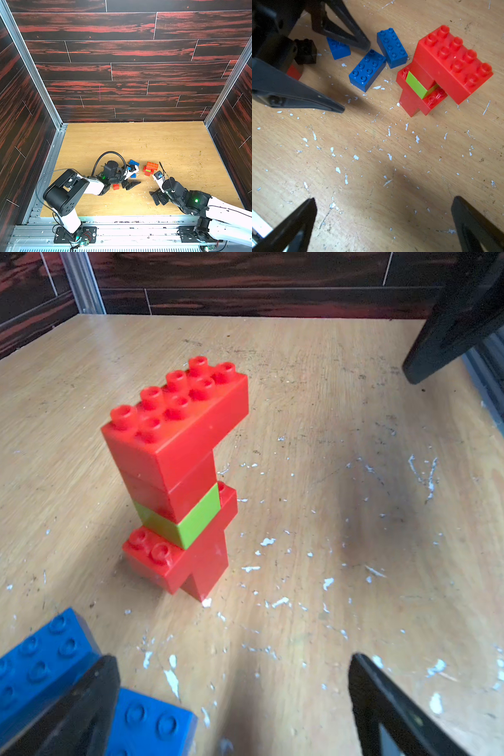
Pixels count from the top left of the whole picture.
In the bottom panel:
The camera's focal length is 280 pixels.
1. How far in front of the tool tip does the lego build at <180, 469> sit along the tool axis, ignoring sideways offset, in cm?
4.7
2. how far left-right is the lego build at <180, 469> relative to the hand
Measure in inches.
left 0.7
